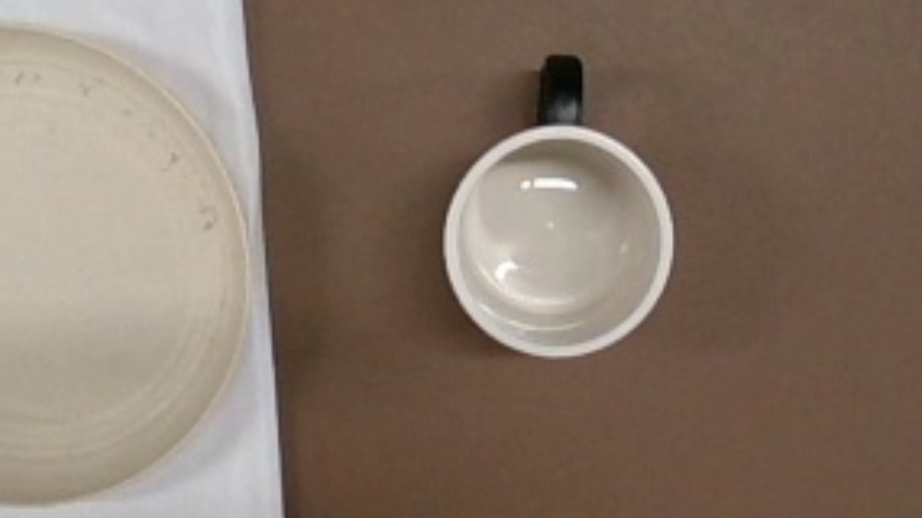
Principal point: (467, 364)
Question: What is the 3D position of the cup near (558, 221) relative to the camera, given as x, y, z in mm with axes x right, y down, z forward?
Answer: (43, -68, 602)

